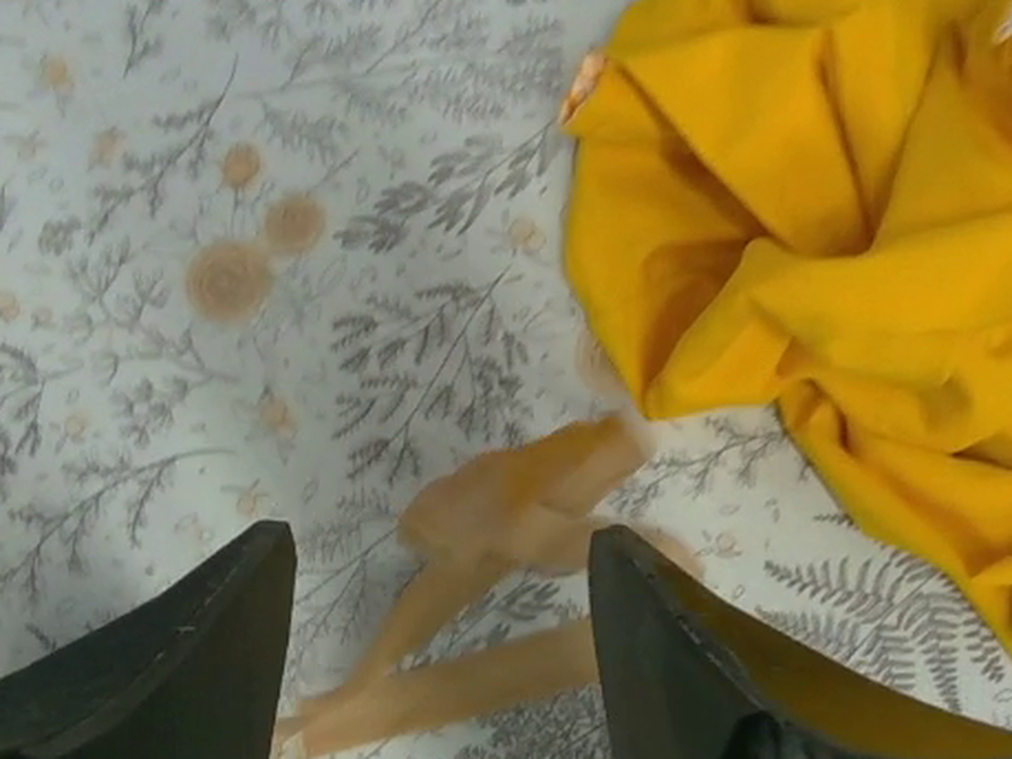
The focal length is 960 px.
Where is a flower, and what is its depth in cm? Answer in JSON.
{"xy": [232, 274], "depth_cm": 44.1}
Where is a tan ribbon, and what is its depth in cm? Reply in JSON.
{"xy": [497, 521], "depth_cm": 41.7}
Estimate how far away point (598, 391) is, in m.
0.421
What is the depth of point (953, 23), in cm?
35.1
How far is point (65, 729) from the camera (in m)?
0.071
